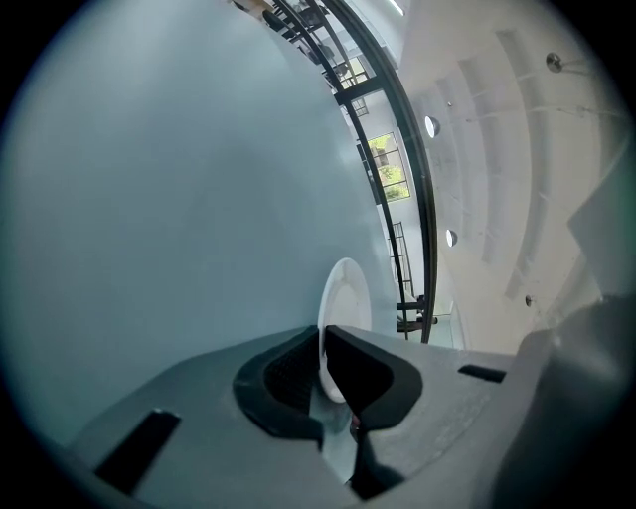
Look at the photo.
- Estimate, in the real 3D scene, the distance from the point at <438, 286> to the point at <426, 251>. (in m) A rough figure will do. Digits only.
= 5.4
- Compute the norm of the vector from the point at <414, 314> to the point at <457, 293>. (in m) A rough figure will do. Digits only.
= 1.7
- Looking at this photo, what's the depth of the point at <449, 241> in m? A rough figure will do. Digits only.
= 3.7
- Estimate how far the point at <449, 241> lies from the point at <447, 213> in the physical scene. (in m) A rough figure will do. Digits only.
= 2.6
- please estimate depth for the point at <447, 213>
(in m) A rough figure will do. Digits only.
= 5.2
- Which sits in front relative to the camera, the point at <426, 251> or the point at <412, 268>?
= point at <426, 251>
